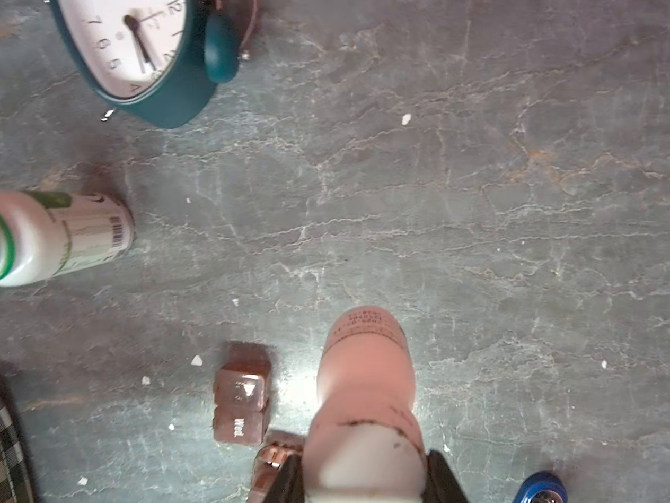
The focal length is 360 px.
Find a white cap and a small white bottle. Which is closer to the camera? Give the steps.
White cap: at (365, 469), depth: about 8.5 cm
Small white bottle: at (5, 239), depth: about 18.1 cm
Compare the depths: 8.5 < 18.1
Closer to the camera: white cap
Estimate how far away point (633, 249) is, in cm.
26.4
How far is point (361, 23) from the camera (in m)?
0.244
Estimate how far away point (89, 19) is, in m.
0.205
